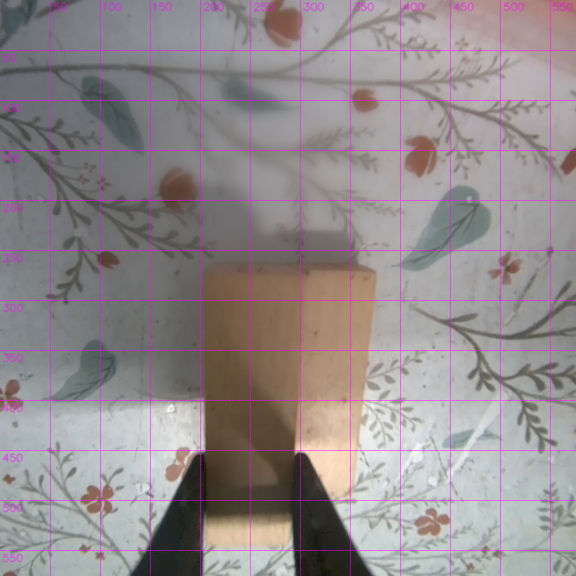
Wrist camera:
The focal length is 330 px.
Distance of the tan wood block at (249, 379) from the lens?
8.4 cm
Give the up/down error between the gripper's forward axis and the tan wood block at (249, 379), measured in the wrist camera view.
3.0 cm up
